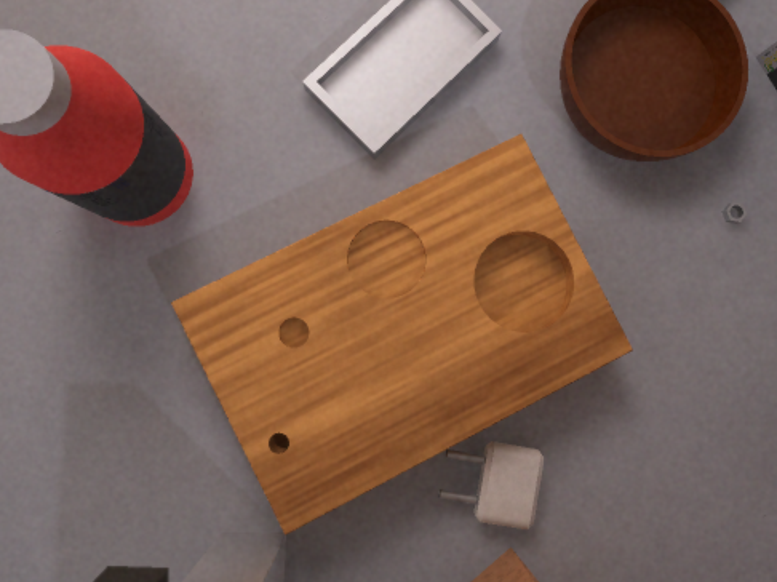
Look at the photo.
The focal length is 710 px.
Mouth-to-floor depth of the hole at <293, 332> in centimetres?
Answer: 0.6
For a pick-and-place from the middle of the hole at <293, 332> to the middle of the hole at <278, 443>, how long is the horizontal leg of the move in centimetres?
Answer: 4.8
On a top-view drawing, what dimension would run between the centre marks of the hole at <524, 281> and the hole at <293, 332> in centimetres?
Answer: 10.5
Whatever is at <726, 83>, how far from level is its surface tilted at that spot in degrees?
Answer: 81
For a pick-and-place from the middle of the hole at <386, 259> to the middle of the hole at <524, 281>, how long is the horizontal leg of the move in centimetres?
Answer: 6.3
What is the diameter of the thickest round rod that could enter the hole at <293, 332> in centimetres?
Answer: 1.3
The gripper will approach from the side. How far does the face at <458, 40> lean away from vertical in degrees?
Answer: 90
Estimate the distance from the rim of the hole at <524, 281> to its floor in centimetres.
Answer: 1.4
